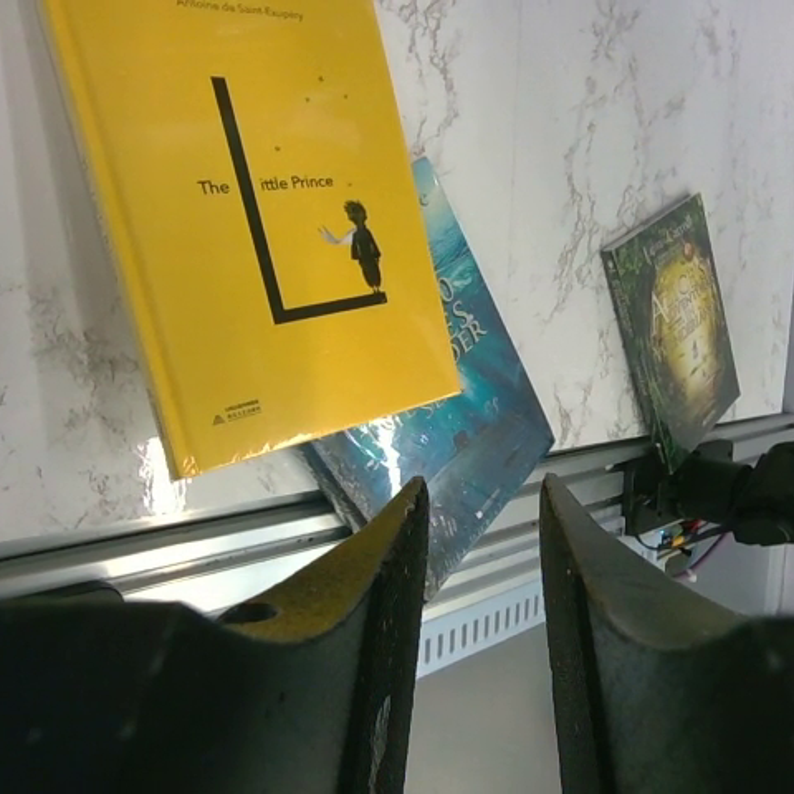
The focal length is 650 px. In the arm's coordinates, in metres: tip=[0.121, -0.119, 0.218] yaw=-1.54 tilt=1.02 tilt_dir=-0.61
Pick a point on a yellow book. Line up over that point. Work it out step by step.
Yellow book: pixel (239, 128)
Going straight down, the gripper lands at: (204, 406)
Offset right in the picture ≈ 0.027 m
Offset up in the picture ≈ 0.119 m
Picture right, in the arm's axes = (cos(yaw), sin(yaw)) = (cos(-1.54), sin(-1.54)) = (0.031, -1.000)
Picture up, in the arm's axes = (-sin(yaw), cos(yaw)) = (1.000, 0.031)
Move = offset right × picture right + offset up × picture up = 0.027 × (0.031, -1.000) + 0.119 × (1.000, 0.031) = (0.120, -0.023) m
Target = tip + move = (0.121, -0.119) + (0.120, -0.023) = (0.241, -0.142) m
Length of the move = √(0.120² + (-0.023)²) = 0.122 m
Lined up already (within 0.02 m)? 0.122 ≥ 0.02, so no
